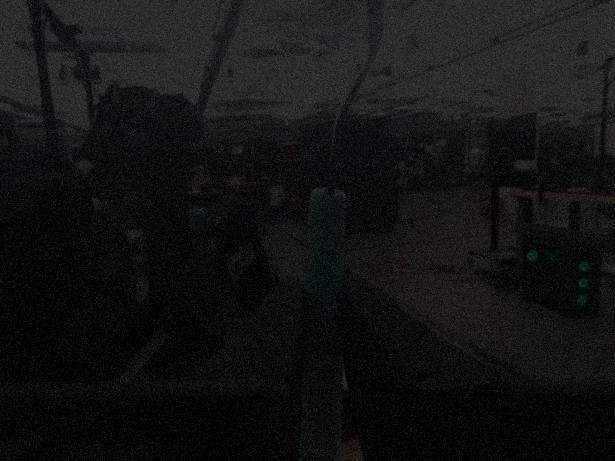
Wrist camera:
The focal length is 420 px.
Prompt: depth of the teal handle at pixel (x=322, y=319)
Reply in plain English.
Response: It's 0.09m away.

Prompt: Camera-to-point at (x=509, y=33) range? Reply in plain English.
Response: Around 4.84m.

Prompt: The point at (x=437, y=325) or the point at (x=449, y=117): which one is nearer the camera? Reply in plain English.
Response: I'd say the point at (x=437, y=325).

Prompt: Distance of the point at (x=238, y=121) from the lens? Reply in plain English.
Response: 5.25m, roughly.

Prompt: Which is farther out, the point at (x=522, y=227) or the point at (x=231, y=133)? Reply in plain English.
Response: The point at (x=231, y=133) is further.

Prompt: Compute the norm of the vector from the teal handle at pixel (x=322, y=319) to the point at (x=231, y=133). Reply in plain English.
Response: Straight line: 5.39m.

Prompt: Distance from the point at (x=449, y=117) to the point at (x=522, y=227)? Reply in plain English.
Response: roughly 2.25m

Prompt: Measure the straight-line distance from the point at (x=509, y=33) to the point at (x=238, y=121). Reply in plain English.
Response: Around 3.31m, point to point.

